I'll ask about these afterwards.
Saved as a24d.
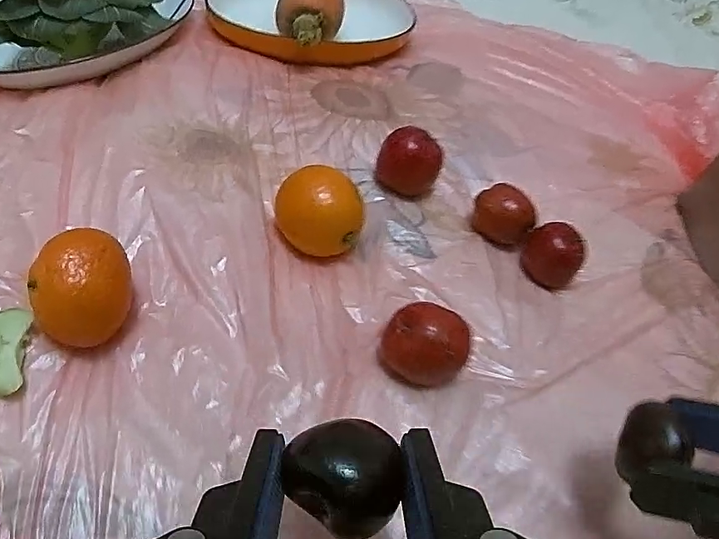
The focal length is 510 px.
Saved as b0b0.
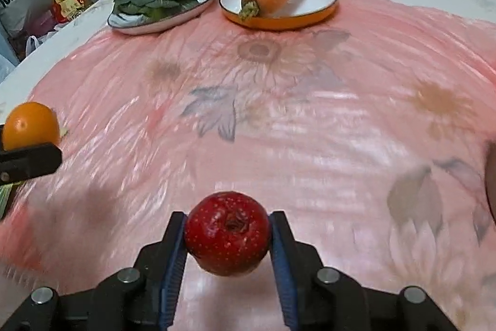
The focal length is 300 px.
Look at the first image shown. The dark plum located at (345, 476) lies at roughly 10.3 cm from the camera.
